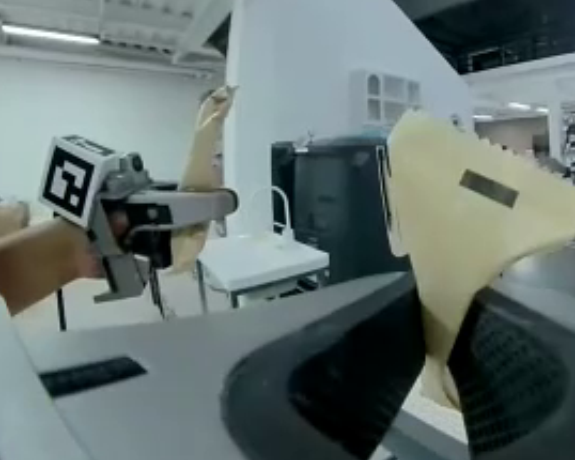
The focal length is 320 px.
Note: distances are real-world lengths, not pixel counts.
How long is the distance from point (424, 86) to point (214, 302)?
11.684 ft

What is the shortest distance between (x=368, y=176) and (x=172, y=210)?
69.48 inches

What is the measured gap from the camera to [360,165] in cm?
191.2

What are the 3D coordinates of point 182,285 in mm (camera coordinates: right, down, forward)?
(-686, 371, 2362)

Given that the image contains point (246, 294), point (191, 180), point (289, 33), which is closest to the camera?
point (191, 180)

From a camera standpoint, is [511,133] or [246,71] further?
[511,133]

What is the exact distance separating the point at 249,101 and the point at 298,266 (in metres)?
1.082

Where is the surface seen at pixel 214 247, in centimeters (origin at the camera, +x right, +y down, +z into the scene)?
(-39.5, 9.8, 195.8)

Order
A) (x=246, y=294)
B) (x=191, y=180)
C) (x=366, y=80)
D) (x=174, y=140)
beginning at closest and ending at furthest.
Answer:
(x=191, y=180) → (x=246, y=294) → (x=366, y=80) → (x=174, y=140)

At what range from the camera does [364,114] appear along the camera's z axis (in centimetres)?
324.6

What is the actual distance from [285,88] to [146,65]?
9.831ft

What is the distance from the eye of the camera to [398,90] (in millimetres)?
3412

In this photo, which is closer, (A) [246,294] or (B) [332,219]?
(A) [246,294]

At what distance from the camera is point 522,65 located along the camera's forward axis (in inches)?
182.00

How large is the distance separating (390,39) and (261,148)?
2.634m

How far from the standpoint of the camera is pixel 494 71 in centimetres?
523.0

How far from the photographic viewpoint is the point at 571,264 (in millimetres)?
1921

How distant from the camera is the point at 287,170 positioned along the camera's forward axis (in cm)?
235.4

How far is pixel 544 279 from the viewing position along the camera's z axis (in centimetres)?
186.8

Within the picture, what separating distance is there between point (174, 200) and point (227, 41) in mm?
4053

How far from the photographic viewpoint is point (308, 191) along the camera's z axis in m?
2.121

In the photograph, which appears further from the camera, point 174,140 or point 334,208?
point 174,140

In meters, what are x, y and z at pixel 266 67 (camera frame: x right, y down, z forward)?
(-0.200, -1.016, 2.021)
